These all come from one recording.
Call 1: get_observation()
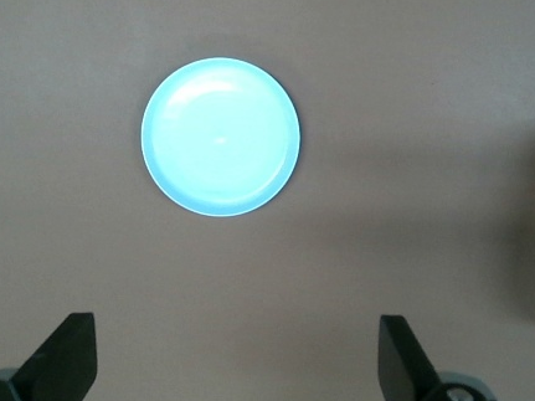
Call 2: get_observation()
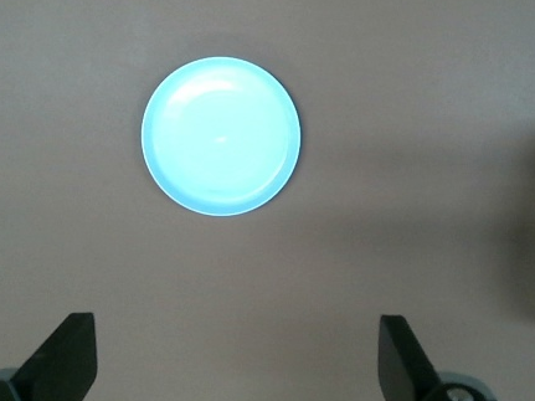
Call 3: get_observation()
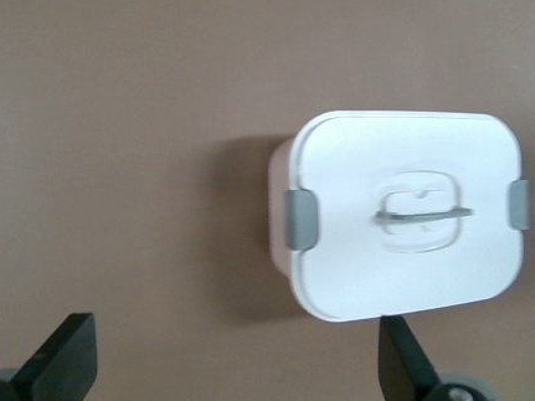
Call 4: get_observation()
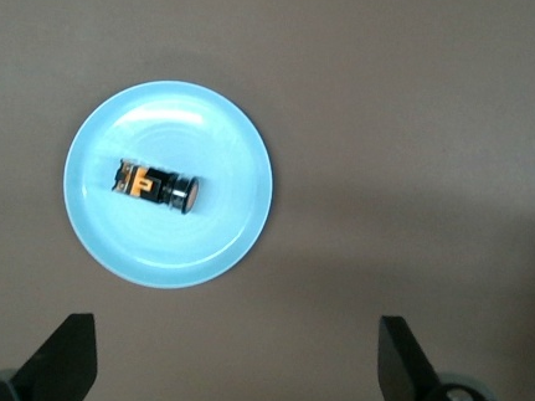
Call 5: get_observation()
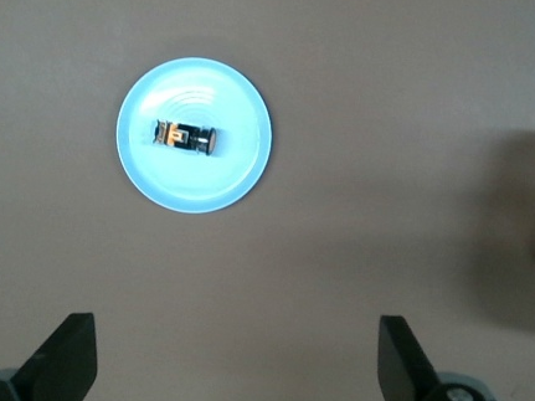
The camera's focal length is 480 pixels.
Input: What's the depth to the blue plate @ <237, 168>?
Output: 59 cm
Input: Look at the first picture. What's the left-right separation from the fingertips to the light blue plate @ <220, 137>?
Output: left 5 cm
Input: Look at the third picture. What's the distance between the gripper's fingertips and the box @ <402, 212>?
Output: 43 cm
